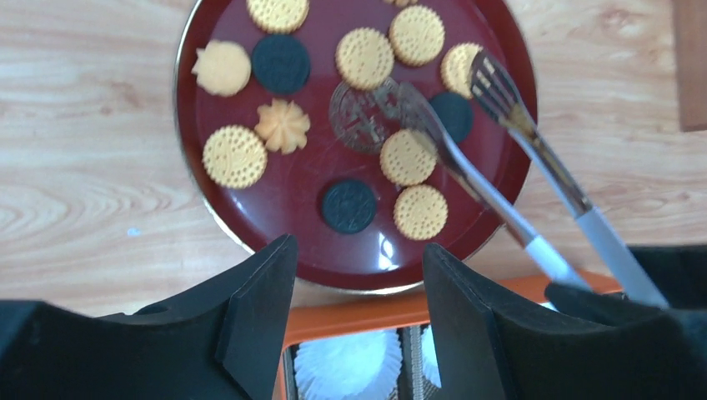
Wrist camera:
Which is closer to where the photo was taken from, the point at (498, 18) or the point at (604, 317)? point at (604, 317)
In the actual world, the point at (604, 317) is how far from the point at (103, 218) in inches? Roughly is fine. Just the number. 13
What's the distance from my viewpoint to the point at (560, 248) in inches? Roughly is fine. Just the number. 14
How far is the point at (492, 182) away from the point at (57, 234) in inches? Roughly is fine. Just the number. 14
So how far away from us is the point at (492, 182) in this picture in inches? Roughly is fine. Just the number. 13
